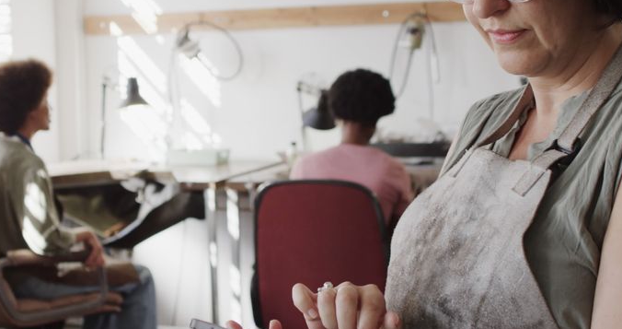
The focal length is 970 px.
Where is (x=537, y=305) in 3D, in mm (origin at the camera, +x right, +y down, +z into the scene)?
(218, 135, 948)

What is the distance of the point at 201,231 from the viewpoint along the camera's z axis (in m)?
4.89

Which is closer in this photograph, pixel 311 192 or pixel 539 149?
pixel 539 149

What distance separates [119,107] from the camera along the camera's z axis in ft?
15.4

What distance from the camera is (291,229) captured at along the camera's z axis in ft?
9.97

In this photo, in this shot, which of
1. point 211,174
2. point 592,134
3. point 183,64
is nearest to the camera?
point 592,134

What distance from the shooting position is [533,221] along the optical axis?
0.97 metres

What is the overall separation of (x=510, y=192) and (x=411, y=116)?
3.60 m

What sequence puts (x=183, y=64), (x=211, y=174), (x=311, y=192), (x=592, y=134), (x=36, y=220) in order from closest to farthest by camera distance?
(x=592, y=134) → (x=311, y=192) → (x=36, y=220) → (x=211, y=174) → (x=183, y=64)

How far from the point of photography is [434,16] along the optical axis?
4.51m

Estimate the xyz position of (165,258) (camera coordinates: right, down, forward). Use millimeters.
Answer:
(-750, 482, 4974)

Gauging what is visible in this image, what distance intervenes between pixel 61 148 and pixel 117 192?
0.90 metres

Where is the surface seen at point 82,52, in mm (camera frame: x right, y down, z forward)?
(-1215, -596, 5100)

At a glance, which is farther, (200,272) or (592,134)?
(200,272)

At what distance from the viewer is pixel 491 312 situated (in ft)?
3.26

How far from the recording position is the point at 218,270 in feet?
16.0

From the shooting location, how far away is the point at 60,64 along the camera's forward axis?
5.10 m

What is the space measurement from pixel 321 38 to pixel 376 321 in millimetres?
3723

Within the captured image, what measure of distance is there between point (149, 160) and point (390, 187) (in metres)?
1.89

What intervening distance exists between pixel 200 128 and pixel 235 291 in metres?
0.96

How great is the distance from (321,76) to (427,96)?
519 mm

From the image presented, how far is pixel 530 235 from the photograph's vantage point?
0.97 m

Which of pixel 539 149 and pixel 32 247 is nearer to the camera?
pixel 539 149
